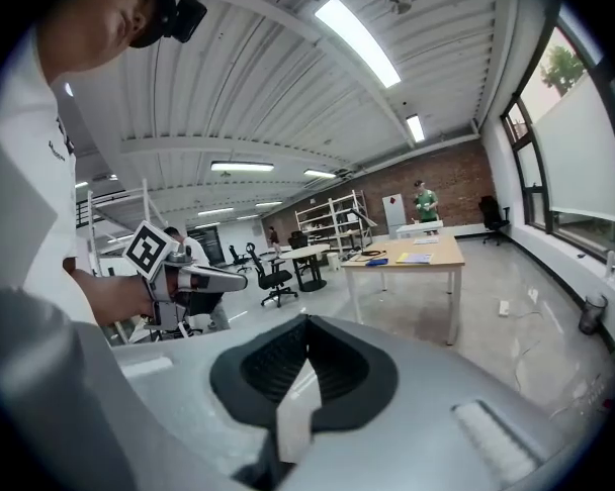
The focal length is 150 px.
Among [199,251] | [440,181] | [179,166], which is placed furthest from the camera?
[440,181]

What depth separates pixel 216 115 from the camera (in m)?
1.36

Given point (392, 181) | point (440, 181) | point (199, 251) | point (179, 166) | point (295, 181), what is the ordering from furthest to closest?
point (295, 181), point (392, 181), point (440, 181), point (179, 166), point (199, 251)

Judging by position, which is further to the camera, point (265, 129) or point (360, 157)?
point (360, 157)

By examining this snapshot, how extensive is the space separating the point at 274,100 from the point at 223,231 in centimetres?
498.6

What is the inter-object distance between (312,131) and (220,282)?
2869 millimetres

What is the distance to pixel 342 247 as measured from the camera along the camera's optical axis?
5109 mm

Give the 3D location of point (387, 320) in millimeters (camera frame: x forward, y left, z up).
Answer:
(1379, -817, -772)

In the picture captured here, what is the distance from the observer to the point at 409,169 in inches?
135.82

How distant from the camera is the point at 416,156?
3204 mm

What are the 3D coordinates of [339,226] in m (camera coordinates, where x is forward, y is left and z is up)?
(5.379, -1.135, 0.665)

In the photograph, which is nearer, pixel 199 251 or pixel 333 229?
pixel 199 251

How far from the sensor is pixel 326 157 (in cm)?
336.9

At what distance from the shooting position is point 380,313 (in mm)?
1533

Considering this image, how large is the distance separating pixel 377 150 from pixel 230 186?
395.4 centimetres

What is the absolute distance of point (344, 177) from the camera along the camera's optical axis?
452.5cm

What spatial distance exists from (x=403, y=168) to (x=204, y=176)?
4.91 metres

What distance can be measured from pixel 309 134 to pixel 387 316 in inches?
116.39

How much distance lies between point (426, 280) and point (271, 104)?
310.6 centimetres

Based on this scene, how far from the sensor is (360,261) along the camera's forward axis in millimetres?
1320

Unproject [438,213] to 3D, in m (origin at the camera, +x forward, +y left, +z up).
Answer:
(3.225, -3.386, 0.811)

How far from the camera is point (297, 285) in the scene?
3.03 metres

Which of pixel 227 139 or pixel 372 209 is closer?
pixel 227 139
